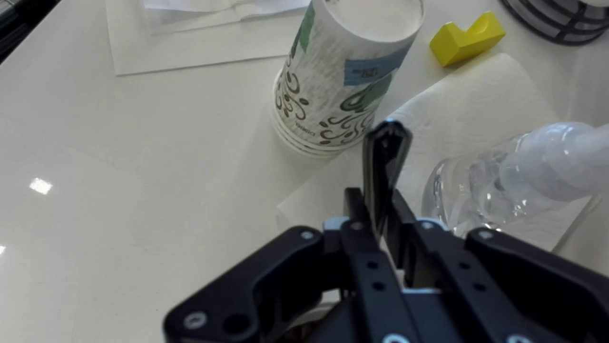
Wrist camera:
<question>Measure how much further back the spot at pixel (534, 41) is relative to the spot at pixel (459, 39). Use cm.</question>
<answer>About 6.2 centimeters</answer>
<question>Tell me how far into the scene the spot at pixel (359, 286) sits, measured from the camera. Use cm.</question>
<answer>About 8.9 centimeters</answer>
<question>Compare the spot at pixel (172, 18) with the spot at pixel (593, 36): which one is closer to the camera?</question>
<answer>The spot at pixel (172, 18)</answer>
